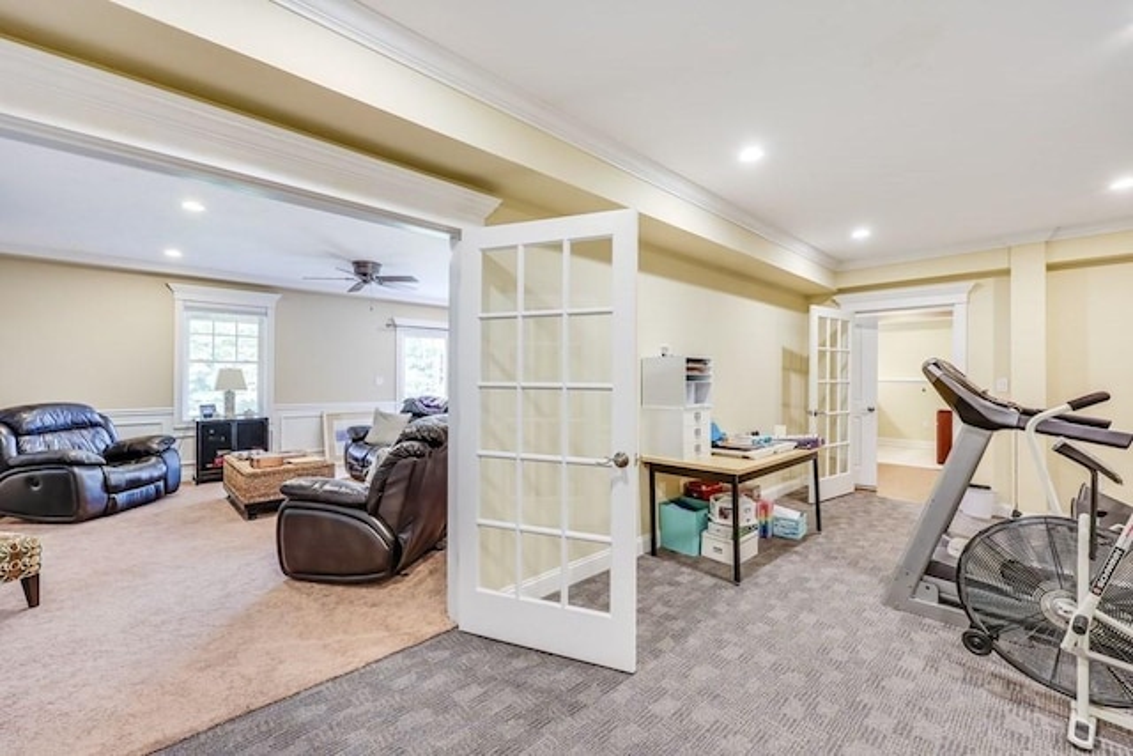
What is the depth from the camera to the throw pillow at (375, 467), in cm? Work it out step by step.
Edge pixels: (388, 446), (365, 484)
True span across the line of sight ≈ 27.3 cm
Apparent span = √((388 - 365)² + (484 - 446)²) = 44 px
Focal length ≈ 500 px
Depth = focal length × true span / apparent span = 500 × 27.3 / 44 = 310.2 cm
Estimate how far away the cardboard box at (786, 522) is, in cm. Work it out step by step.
Edge pixels: (769, 522), (807, 522)
True span across the line of sight ≈ 29.9 cm
Apparent span = 807 - 769 = 38 px
Depth = focal length × true span / apparent span = 500 × 29.9 / 38 = 393.4 cm
